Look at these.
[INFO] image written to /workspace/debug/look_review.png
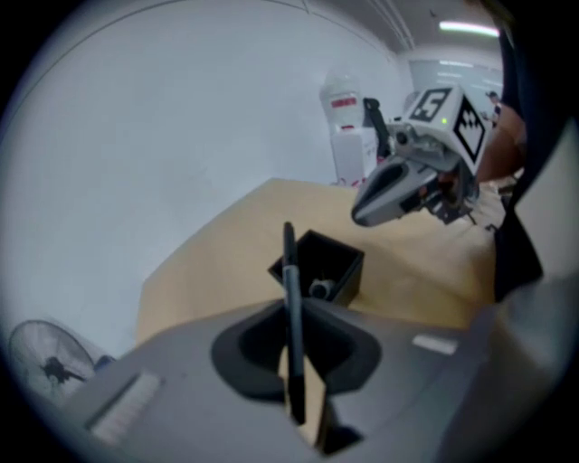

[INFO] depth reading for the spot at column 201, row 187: 595mm
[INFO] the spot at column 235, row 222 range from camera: 555mm
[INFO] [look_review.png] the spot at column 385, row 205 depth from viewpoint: 131mm
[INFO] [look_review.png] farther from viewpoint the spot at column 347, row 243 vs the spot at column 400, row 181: the spot at column 347, row 243
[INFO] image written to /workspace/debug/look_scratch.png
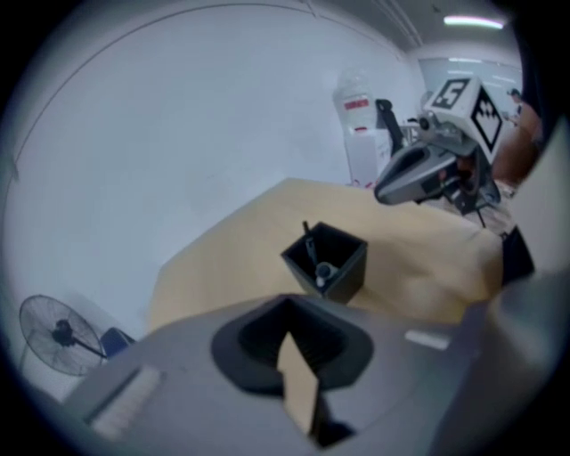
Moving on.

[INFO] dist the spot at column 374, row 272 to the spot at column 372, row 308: 71mm
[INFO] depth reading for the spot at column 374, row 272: 228mm
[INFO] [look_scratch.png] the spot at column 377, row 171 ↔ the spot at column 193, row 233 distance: 1372mm
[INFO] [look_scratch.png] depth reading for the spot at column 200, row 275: 420mm
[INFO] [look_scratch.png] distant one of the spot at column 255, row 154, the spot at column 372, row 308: the spot at column 255, row 154
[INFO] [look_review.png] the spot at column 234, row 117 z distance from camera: 553mm
